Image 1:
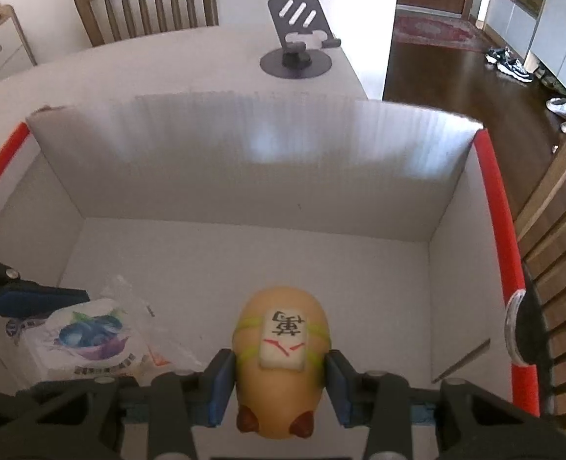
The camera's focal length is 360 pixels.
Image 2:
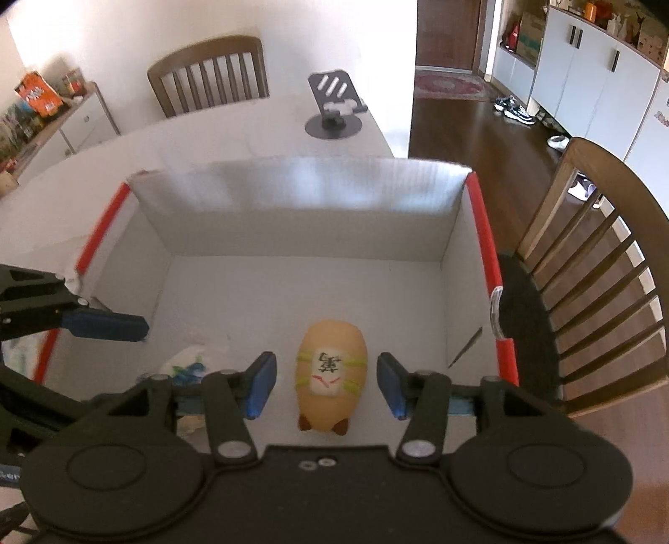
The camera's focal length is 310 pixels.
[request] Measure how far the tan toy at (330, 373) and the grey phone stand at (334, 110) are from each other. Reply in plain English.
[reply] Around 12.9 in, point to point.
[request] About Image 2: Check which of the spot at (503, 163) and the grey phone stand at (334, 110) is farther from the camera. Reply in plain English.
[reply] The spot at (503, 163) is the more distant one.
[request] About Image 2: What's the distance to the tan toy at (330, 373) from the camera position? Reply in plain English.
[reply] The tan toy at (330, 373) sits about 7.1 in away.
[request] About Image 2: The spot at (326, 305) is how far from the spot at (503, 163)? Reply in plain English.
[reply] It's about 68.8 in.
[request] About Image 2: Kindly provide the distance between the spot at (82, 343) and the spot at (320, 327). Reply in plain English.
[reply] I'd say 7.0 in.
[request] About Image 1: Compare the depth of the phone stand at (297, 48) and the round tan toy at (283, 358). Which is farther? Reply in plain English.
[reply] It's the phone stand.
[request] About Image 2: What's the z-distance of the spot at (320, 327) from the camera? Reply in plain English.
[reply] Approximately 8.0 in.
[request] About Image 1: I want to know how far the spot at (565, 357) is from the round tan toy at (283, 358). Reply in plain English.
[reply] Straight line: 23.7 in.
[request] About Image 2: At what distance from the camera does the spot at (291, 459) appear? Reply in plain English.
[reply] About 2.0 in.
